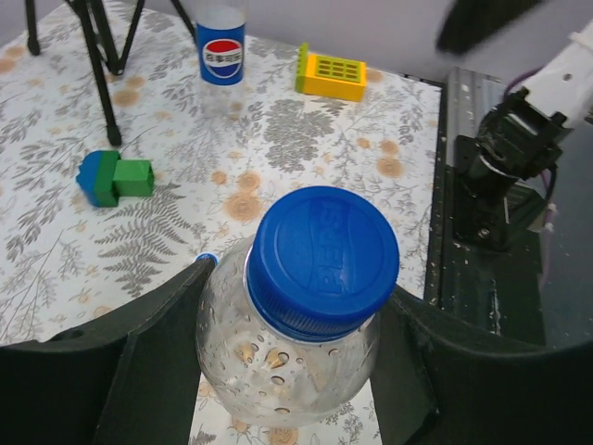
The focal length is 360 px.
How far does the point at (453, 412) lie from the point of view of this shot? [centimeters] Leave out the unit. 6
What depth would a depth sensor at the camera report for the point at (156, 321)? [centimeters] Leave out the unit. 9
Compare the depth of the point at (25, 105) and the point at (333, 304); which is closer to the camera? point at (333, 304)
